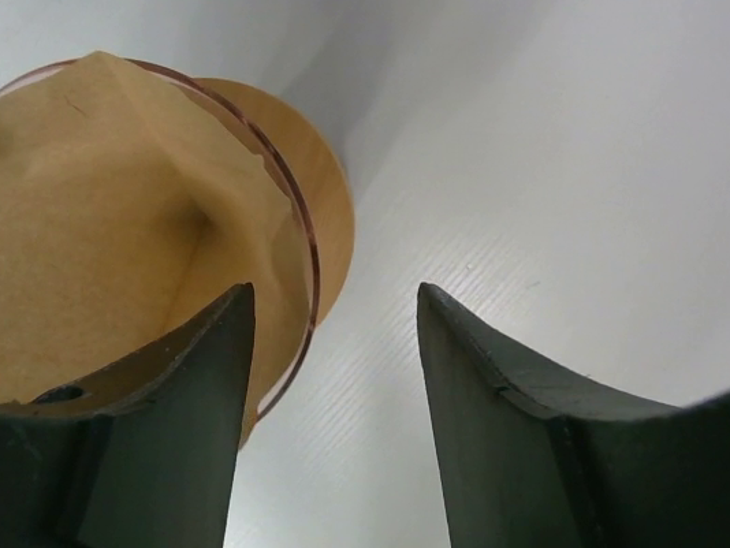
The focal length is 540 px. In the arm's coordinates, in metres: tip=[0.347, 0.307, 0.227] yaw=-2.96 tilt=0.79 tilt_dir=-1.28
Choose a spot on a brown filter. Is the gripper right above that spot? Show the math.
Brown filter: pixel (133, 209)
Going straight down, the gripper lands at: (373, 227)
Error right in the image ≈ -0.077 m
Error up in the image ≈ 0.021 m
Image right, in the arm's axes = (cos(yaw), sin(yaw)) = (cos(-2.96), sin(-2.96)) = (-0.984, -0.181)
Image up, in the arm's axes = (-sin(yaw), cos(yaw)) = (0.181, -0.984)
Move = error right × image right + error up × image up = -0.077 × (-0.984, -0.181) + 0.021 × (0.181, -0.984) = (0.080, -0.007) m
Target = tip + move = (0.347, 0.307) + (0.080, -0.007) = (0.427, 0.300) m
Length of the move = √(0.080² + (-0.007)²) = 0.080 m
Lined up (within 0.02 m)? 0.080 ≥ 0.02, so no
